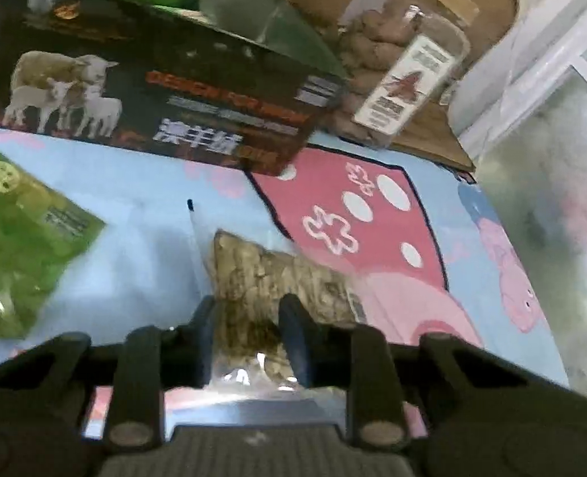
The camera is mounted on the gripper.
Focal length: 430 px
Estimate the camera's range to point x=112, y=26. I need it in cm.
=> Close to 15.3 centimeters.
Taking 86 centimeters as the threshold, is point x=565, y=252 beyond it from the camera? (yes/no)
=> No
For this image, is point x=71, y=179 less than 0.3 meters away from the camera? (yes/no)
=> Yes
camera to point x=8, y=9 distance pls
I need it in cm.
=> I'd estimate 12.4 centimeters.
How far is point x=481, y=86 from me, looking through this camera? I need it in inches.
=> It's about 23.7 inches away.
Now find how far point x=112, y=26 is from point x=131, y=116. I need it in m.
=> approx 0.053 meters
